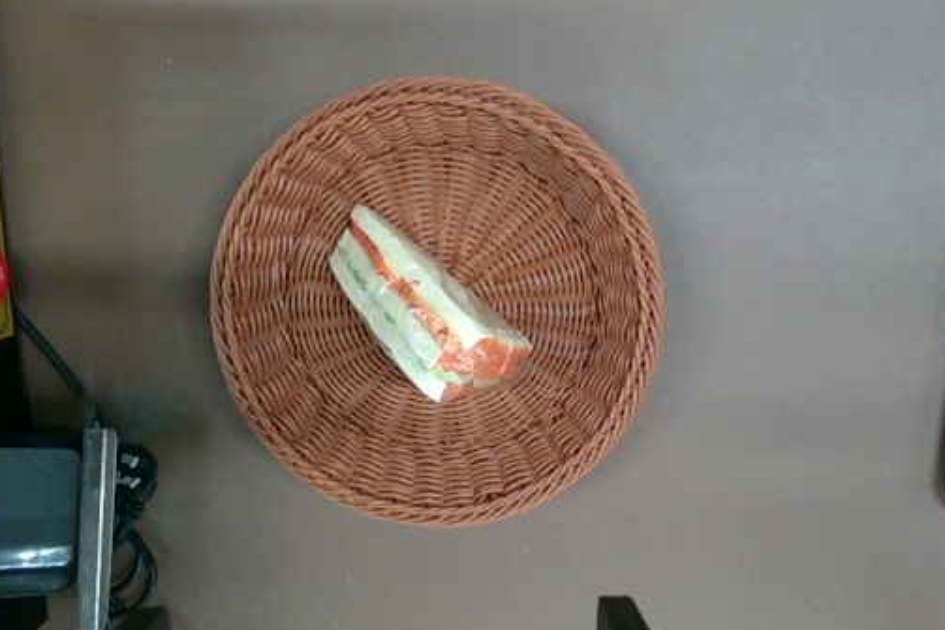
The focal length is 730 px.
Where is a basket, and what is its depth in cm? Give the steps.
Location: (478, 172)
Opposite edges: (213, 301), (662, 301)
Span in pixels = 662 − 213 = 449 px
Real span ≈ 29.2 cm
Distance = focal length × real span / span in pixels = 730 × 29.2 / 449 = 47.5 cm
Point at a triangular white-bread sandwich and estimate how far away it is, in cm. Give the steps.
Location: (444, 337)
Opposite edges: (387, 347), (448, 275)
Span in pixels = √((448 − 387)² + (347 − 275)²) = 94 px
Real span ≈ 5.7 cm
Distance = focal length × real span / span in pixels = 730 × 5.7 / 94 = 44.3 cm
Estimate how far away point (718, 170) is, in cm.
50.3
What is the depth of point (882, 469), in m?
0.55
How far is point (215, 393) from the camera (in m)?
0.54
